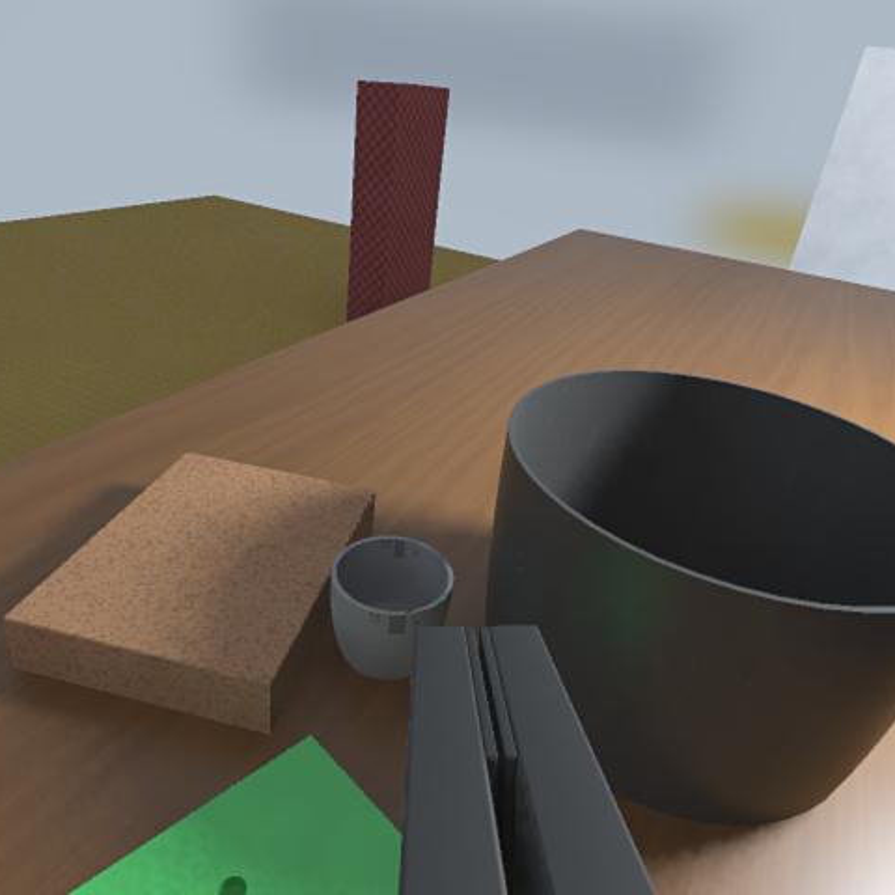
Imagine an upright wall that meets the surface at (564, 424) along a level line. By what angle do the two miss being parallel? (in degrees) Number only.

1

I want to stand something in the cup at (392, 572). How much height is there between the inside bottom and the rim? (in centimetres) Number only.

4

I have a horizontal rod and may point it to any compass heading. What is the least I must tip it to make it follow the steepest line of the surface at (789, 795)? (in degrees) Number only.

84

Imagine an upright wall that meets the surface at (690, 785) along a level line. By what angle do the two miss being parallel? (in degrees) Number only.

6

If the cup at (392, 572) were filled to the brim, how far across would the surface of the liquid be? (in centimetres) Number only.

5

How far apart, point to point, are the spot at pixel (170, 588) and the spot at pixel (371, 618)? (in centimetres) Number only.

10

